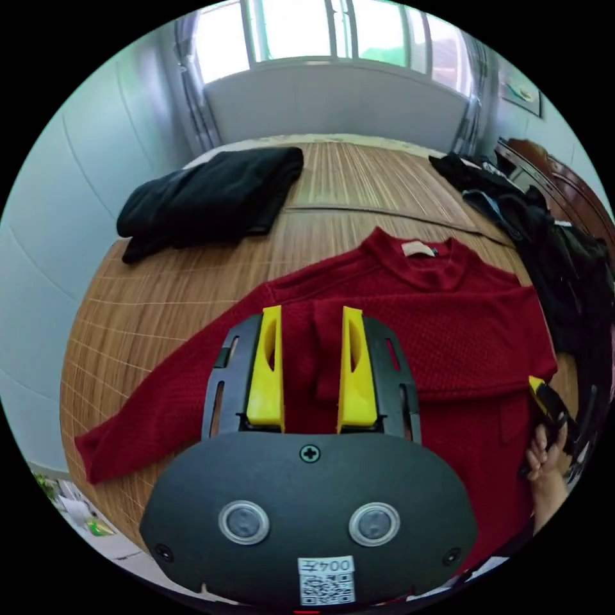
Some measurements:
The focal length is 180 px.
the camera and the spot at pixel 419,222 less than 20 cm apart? No.
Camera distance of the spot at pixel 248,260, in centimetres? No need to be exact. 27 cm.
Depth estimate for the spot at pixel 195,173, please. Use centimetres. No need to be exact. 30 cm.
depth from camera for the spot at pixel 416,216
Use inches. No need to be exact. 12 in.
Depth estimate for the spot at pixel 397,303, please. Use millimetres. 201 mm.
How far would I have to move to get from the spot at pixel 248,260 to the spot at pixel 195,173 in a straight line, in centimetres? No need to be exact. 30 cm.
